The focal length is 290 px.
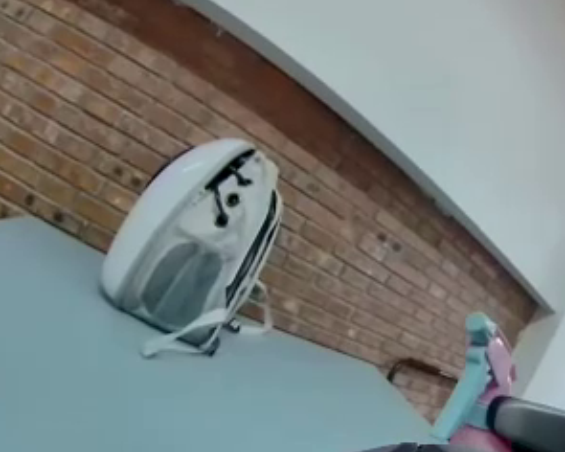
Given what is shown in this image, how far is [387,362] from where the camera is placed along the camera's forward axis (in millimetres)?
1025

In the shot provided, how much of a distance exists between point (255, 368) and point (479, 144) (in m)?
1.004

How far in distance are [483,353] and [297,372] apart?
0.627 meters

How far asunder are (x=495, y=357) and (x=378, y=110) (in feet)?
2.692

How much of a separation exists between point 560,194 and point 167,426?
162.2 centimetres

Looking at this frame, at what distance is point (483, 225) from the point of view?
2.958ft

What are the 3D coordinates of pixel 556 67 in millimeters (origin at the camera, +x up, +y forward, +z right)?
(856, 925, 1130)

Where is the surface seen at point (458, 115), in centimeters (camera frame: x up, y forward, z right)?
(40.8, 86.1, 54.8)

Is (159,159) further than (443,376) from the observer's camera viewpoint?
No

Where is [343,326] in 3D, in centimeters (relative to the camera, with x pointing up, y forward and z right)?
(-35.4, 98.3, 20.3)

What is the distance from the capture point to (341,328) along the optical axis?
0.982 meters

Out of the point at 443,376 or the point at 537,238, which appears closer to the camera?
the point at 537,238

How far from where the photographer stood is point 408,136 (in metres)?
0.837

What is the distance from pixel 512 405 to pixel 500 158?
110.3 centimetres

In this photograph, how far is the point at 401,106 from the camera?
0.827 metres

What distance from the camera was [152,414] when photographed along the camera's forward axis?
0.351 metres

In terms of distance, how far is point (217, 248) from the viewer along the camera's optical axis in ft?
1.845

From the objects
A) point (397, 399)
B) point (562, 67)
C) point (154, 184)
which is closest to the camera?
point (154, 184)

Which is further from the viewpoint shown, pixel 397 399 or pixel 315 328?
pixel 315 328

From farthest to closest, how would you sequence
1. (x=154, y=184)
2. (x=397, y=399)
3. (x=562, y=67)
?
(x=562, y=67) > (x=397, y=399) > (x=154, y=184)

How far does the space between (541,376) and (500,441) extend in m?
1.631

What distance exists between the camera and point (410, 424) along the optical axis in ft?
1.901

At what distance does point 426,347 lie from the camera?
105.9 centimetres
